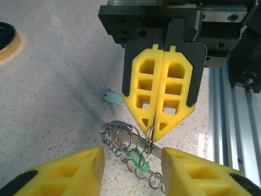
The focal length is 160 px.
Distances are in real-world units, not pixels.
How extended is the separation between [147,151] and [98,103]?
213 millimetres

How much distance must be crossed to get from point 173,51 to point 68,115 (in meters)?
0.252

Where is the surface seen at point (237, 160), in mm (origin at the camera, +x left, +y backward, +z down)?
(-174, -256, 103)

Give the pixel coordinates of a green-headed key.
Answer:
(138, 160)

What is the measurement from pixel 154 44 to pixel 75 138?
22.8 centimetres

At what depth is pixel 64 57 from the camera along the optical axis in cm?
38.5

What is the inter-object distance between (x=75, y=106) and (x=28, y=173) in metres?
0.253

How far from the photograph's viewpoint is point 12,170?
243 millimetres

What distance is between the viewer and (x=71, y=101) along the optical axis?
0.315 m

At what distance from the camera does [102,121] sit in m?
0.292

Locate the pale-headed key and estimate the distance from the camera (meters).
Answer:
[112,98], 0.316 meters

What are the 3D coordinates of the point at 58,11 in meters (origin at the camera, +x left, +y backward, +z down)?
(0.231, -0.502, -0.276)

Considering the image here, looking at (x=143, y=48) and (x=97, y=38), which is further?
(x=97, y=38)

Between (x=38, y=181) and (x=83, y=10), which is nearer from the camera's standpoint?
(x=38, y=181)

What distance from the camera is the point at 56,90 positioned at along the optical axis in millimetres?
328

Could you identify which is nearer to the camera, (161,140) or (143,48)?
(143,48)

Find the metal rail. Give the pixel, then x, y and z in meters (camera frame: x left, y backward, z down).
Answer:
(232,122), at (-0.191, -0.293, 0.046)

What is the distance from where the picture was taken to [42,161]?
251 millimetres

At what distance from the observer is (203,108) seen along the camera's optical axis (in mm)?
308

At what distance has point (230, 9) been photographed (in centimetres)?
9.7
